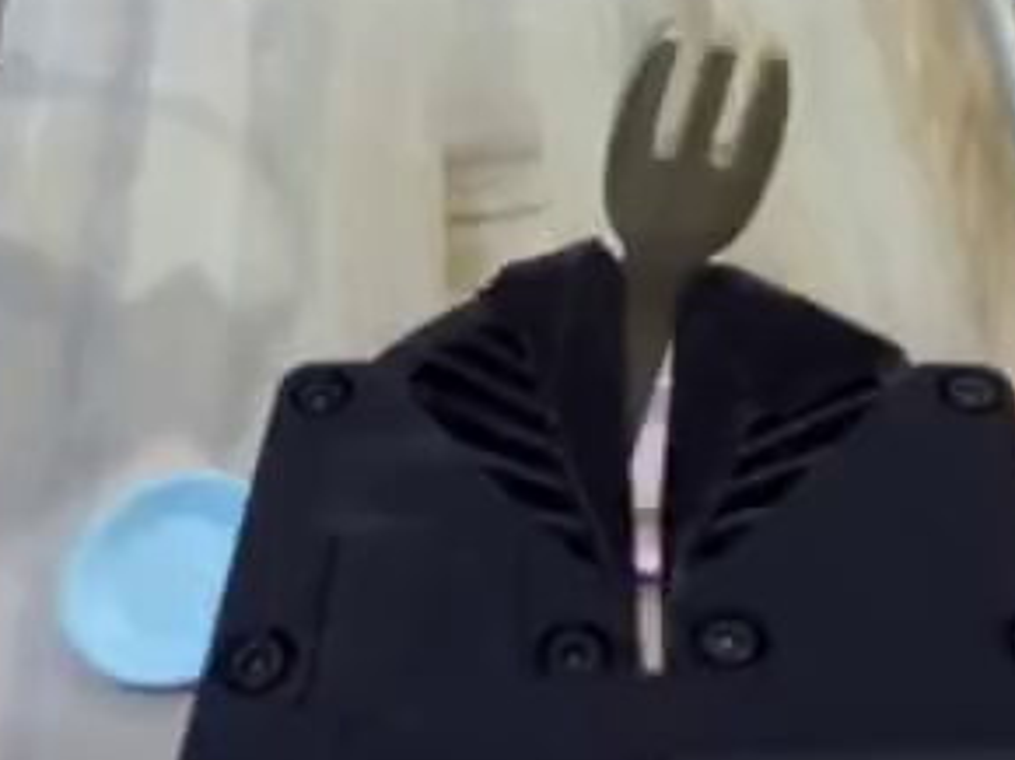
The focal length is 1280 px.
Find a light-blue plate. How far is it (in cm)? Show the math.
Location: (148, 565)
Edges: (116, 682), (173, 476)
Apparent size = √((173 − 116)² + (682 − 476)²) = 214 px
Real size ≈ 7.5 cm
Depth = focal length × real size / apparent size = 1280 × 7.5 / 214 = 44.9 cm
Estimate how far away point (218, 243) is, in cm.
56.1
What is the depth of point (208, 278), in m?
0.55
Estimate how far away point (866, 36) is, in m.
0.64
